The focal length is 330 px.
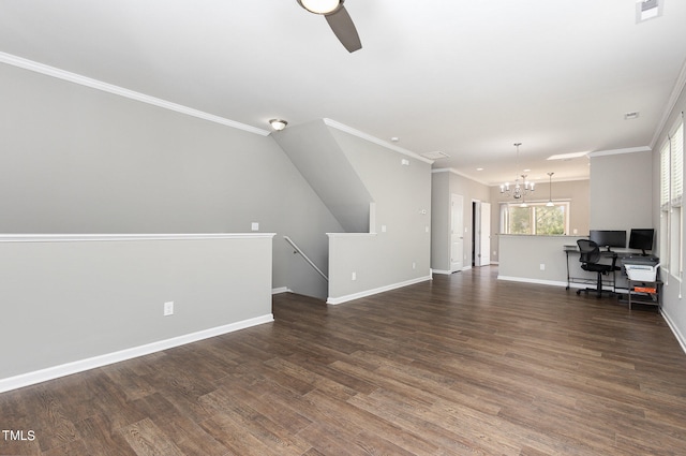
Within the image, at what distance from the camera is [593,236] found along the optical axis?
247 inches

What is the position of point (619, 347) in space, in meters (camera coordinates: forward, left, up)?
(3.33, -2.76, -1.19)

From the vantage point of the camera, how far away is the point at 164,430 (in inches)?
75.7

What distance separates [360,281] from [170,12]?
4.26m

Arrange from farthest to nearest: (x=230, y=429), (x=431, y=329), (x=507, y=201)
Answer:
1. (x=507, y=201)
2. (x=431, y=329)
3. (x=230, y=429)

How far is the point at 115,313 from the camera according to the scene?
292 centimetres

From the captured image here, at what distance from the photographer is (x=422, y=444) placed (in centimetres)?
181

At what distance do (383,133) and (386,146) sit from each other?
656mm

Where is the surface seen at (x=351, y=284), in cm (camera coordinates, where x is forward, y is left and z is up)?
(534, -13, -91)

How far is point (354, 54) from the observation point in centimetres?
292

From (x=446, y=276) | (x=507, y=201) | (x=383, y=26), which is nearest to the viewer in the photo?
(x=383, y=26)

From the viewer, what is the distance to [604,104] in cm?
400

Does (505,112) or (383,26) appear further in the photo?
(505,112)

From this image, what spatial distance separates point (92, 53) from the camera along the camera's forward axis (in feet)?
9.71

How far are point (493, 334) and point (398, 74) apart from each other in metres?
2.96

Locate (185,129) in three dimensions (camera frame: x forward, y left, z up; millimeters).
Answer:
(4383, 2066, 1298)

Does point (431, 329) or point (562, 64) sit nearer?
point (562, 64)

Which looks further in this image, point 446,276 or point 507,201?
point 507,201

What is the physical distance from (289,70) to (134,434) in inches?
122

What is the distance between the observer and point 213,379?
2.58m

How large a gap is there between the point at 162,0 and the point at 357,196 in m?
3.91

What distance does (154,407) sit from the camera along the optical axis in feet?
7.11

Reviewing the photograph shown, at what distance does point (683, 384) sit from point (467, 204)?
724 centimetres
